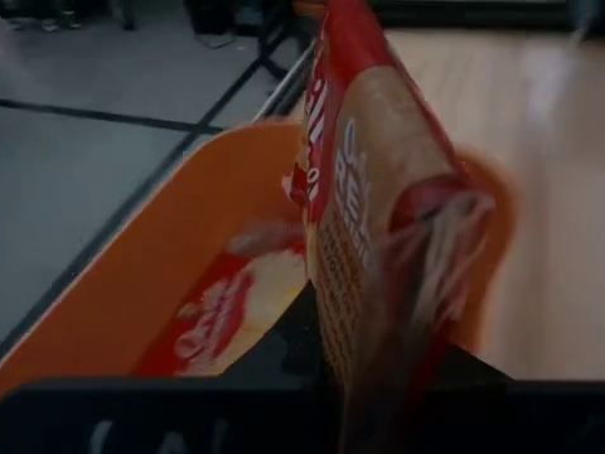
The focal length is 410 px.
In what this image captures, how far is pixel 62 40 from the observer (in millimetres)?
3151

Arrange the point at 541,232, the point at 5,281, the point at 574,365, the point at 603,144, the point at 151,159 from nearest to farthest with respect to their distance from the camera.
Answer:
the point at 574,365 → the point at 541,232 → the point at 603,144 → the point at 5,281 → the point at 151,159

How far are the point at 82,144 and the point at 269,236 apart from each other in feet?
7.206

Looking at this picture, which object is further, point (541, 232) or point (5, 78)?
point (5, 78)

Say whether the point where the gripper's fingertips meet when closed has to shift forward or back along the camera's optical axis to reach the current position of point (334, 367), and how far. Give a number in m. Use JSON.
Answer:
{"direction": "back", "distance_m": 0.042}

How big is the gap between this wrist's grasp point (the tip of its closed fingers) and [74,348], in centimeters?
14.7

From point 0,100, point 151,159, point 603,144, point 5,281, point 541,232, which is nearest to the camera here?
point 541,232

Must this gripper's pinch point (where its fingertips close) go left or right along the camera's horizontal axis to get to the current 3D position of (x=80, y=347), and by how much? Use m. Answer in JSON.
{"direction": "left", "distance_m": 0.116}

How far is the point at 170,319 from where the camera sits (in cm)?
24.6

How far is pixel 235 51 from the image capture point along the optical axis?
2.689m

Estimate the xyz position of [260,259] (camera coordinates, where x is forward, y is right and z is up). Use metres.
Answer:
(0.278, -0.029, -0.022)

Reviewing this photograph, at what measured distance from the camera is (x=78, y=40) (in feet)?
10.233

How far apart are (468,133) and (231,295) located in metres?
0.296

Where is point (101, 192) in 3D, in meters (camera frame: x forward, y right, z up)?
(1.834, -0.903, 0.155)

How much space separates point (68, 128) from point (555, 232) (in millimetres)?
2506

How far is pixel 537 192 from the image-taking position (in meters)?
0.346

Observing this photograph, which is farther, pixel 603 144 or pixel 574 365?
pixel 603 144

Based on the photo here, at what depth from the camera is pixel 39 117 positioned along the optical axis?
2.371 meters

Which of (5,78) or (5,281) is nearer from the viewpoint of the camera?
(5,281)

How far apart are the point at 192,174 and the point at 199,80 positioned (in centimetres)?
245.2

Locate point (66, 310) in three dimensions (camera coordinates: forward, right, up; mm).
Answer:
(183, -106, -38)

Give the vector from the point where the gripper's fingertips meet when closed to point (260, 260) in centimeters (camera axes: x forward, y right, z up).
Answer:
(16.8, -4.0, -0.3)

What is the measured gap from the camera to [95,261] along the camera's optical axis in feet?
0.636

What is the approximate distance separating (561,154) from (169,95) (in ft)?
7.722

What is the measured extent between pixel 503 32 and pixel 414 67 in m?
0.152

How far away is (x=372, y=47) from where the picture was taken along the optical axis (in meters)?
0.074

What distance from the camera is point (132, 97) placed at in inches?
95.17
